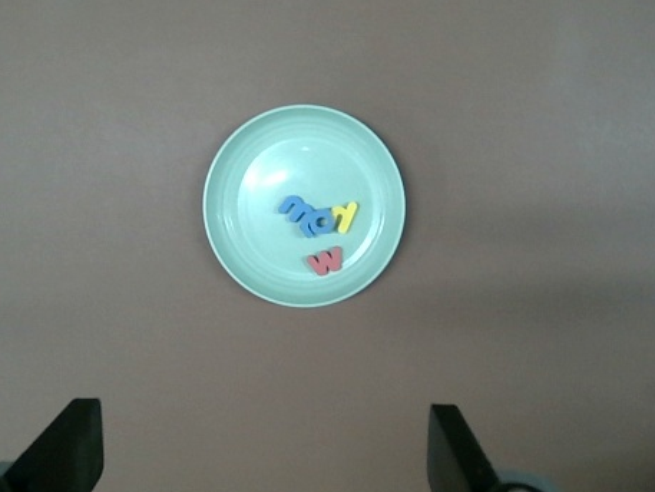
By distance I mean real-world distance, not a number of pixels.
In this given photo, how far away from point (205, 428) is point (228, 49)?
1.317 ft

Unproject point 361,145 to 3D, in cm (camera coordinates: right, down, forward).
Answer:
(3.4, -10.0, 55.1)

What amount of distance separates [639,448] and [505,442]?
0.137 meters

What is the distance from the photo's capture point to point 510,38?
550 mm

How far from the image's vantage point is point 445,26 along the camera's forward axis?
550 millimetres

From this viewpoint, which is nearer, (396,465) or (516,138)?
(516,138)

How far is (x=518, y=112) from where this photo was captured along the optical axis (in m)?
0.558

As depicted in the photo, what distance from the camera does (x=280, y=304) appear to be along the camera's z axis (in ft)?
1.920

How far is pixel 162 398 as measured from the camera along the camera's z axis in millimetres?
600

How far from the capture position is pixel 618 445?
1.952 ft

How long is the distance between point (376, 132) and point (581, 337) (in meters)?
0.296

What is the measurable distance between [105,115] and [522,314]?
48.0 centimetres

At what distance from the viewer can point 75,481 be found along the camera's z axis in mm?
133

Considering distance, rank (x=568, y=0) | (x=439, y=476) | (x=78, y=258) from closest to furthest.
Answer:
(x=439, y=476) < (x=568, y=0) < (x=78, y=258)

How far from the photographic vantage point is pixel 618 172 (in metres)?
0.563

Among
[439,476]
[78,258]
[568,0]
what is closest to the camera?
[439,476]

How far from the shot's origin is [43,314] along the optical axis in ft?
1.942

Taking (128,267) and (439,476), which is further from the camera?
(128,267)

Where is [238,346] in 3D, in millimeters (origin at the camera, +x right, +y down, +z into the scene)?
(-95, 106, 591)

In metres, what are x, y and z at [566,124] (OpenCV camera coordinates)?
(0.238, -0.122, 0.559)

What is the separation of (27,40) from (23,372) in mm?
358

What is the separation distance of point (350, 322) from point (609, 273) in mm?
267
